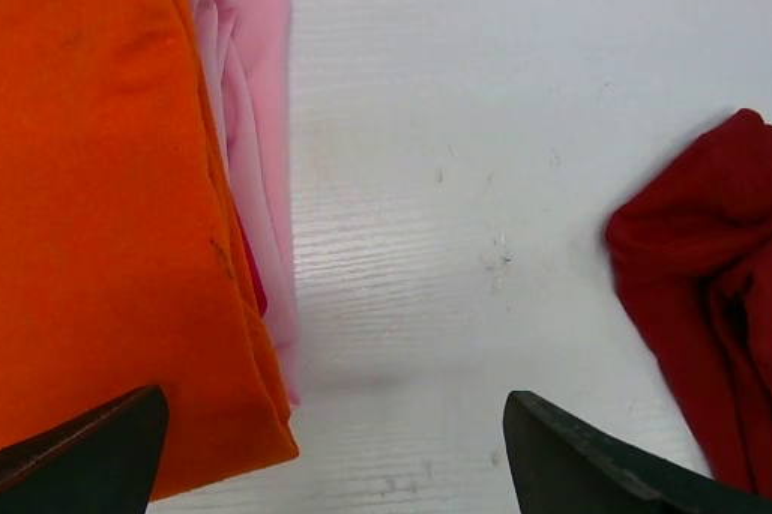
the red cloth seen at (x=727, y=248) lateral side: right
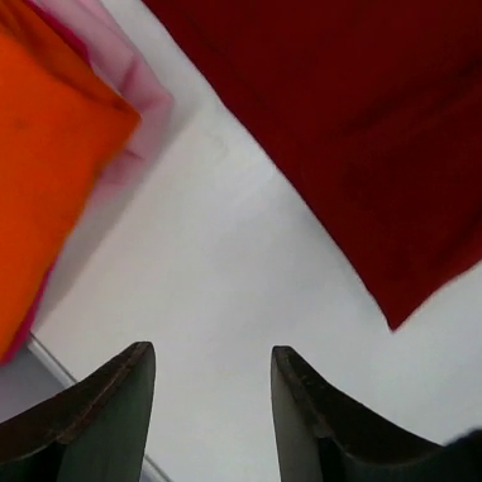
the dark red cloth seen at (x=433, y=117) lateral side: right
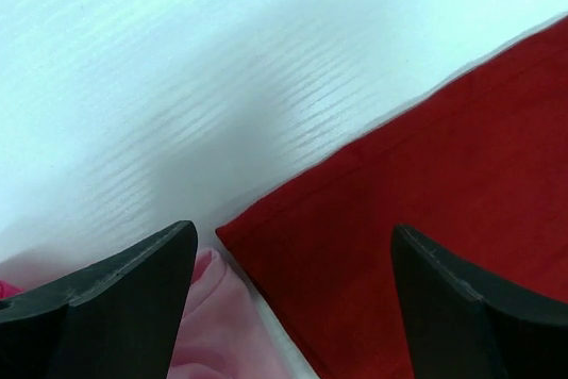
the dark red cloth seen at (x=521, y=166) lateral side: right
